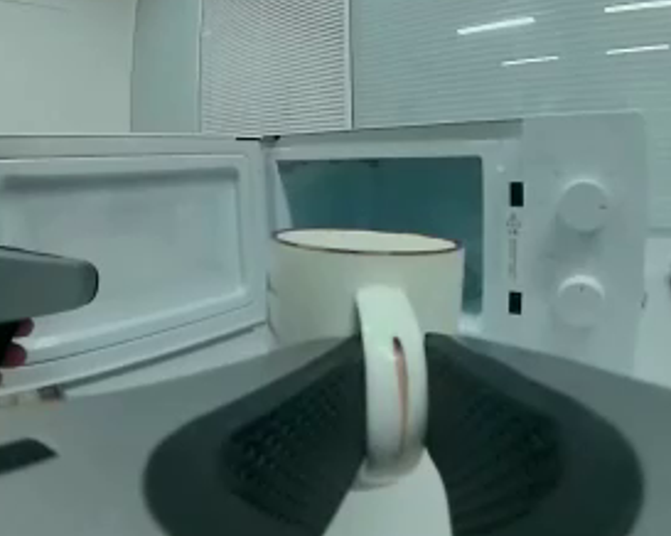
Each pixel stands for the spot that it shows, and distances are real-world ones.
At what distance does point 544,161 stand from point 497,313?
0.157 metres

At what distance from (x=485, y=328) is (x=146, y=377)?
357 millimetres

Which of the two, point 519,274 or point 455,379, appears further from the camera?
point 519,274

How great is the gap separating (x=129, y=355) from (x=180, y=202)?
0.581 ft

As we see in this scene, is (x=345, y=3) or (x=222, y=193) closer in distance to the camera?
(x=222, y=193)

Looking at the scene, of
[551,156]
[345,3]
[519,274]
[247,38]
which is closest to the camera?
[551,156]

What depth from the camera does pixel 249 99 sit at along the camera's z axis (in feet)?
5.142

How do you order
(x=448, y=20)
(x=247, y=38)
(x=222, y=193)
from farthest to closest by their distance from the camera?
(x=247, y=38), (x=448, y=20), (x=222, y=193)

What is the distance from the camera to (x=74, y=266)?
0.612 ft

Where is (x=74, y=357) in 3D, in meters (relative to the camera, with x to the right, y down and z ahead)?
(-0.265, 0.104, 0.364)

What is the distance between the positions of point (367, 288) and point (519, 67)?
38.98 inches

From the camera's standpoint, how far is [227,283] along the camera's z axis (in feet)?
1.585

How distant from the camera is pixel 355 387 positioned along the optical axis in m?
0.109

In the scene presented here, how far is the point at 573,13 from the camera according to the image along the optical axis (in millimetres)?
667

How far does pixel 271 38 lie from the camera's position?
1.394 metres

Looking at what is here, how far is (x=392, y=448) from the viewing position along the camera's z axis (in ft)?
0.384

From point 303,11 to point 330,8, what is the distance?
15.0 cm

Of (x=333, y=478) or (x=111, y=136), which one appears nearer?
(x=333, y=478)

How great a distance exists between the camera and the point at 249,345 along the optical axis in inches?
18.78

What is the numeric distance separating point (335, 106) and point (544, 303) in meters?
1.164

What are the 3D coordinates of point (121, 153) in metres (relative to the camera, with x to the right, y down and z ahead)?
(-0.223, -0.105, 0.351)

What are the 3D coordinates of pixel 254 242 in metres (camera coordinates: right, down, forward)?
(-0.105, -0.031, 0.488)

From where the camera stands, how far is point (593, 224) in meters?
0.228
